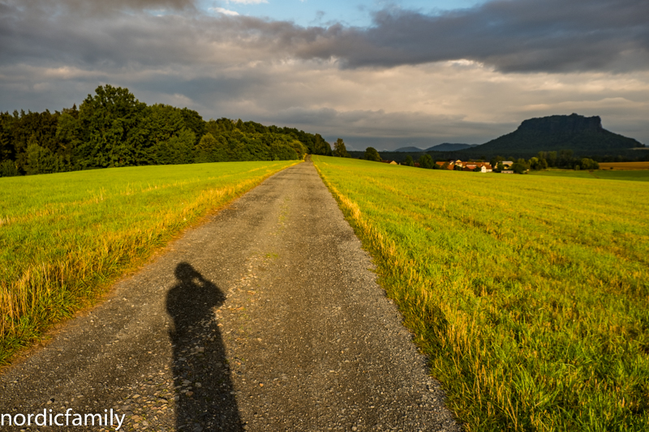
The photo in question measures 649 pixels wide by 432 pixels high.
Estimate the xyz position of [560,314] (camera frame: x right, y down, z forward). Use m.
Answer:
(4.11, 1.72, 5.14)

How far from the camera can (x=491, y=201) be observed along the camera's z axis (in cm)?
2255

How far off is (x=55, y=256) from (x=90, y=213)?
5954 millimetres

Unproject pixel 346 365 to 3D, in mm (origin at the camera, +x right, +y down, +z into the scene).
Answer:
(282, 1889, 3730)

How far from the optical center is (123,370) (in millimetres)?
3416

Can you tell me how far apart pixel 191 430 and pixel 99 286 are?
420 cm

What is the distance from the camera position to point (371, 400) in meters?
3.18

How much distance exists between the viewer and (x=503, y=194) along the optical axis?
30.6 metres

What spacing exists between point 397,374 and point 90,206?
49.0 feet

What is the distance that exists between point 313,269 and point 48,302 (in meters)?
4.72

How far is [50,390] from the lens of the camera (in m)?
3.06

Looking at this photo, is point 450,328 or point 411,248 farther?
point 411,248

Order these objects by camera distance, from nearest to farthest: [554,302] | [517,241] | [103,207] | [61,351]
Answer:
[61,351], [554,302], [517,241], [103,207]

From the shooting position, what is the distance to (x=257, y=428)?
276cm

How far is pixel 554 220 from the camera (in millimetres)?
15555

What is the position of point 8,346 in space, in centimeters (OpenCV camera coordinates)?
(-395, 163, 369)

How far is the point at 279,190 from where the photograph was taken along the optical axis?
72.5ft

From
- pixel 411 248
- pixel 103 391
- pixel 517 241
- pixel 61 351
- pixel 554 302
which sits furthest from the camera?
pixel 517 241

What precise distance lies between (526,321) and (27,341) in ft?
24.5

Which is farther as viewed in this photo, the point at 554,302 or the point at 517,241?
the point at 517,241

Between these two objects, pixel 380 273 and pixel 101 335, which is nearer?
pixel 101 335

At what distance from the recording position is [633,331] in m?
4.91

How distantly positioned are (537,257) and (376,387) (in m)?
8.11
